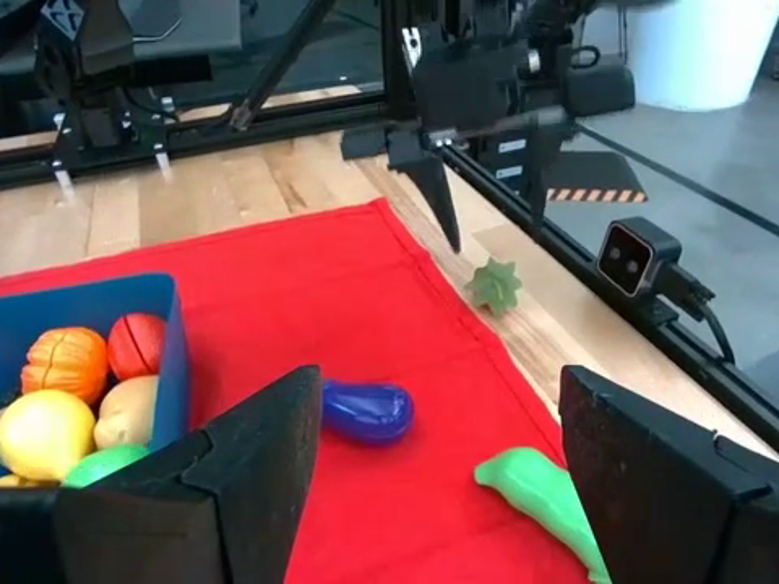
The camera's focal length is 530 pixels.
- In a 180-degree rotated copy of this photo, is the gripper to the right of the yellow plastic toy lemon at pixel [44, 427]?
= no
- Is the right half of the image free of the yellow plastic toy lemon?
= yes
